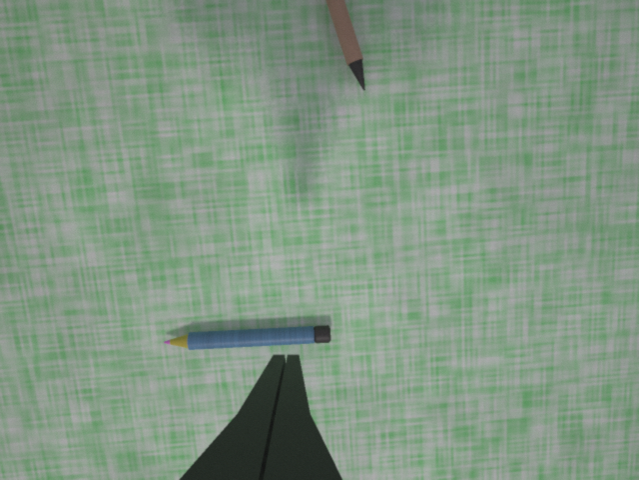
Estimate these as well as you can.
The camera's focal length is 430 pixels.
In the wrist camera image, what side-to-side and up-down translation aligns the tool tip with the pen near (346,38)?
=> 2.9 cm to the right, then 14.3 cm up
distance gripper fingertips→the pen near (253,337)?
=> 7.8 cm
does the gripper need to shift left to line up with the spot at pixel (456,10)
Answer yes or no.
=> no
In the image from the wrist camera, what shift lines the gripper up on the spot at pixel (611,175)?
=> 18.6 cm to the right, then 7.2 cm up
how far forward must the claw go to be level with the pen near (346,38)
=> 7.9 cm
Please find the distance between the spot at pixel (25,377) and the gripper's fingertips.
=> 18.5 cm
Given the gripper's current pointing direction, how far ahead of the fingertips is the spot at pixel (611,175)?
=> 9.0 cm
